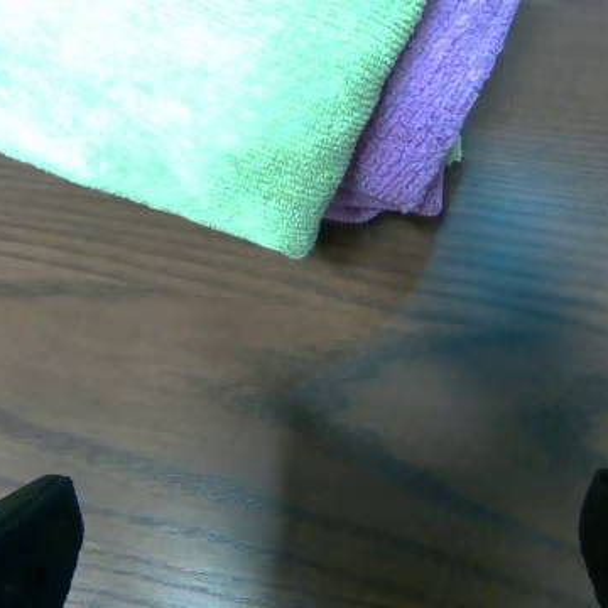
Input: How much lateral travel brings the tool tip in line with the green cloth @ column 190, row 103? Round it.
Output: 0.04 m left.
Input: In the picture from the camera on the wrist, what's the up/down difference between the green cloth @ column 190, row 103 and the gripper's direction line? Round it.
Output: 0.06 m up.
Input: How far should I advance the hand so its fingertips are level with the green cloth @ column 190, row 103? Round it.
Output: 0.09 m.
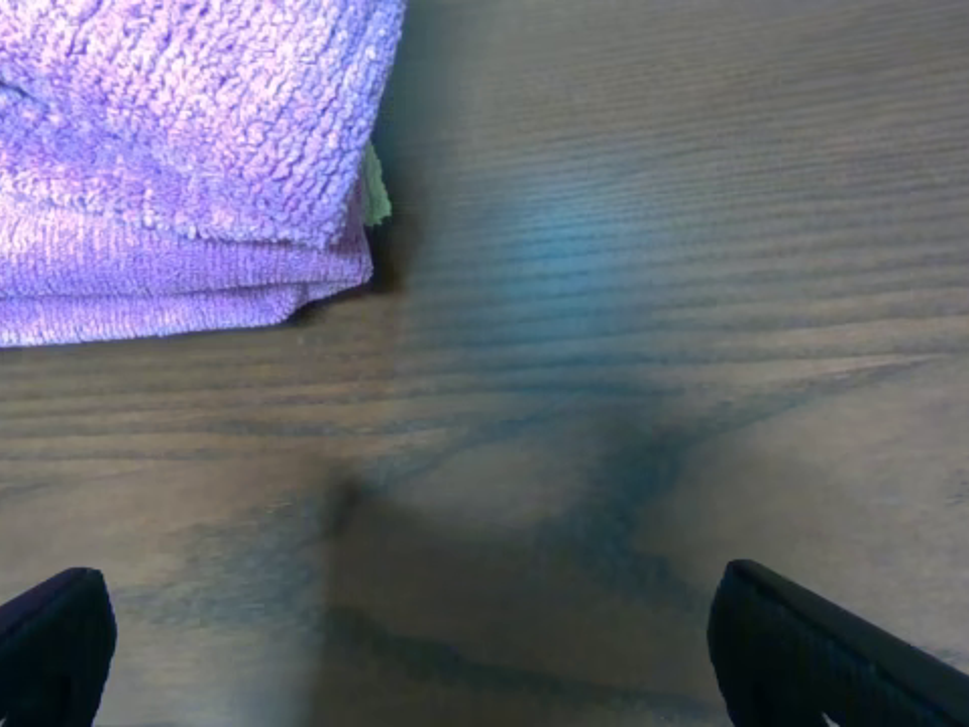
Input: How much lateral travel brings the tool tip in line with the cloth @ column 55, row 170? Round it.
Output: 0.07 m left.
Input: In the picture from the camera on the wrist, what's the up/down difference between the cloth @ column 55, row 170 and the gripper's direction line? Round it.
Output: 0.05 m up.
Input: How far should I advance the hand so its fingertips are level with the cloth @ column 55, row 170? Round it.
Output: 0.07 m.
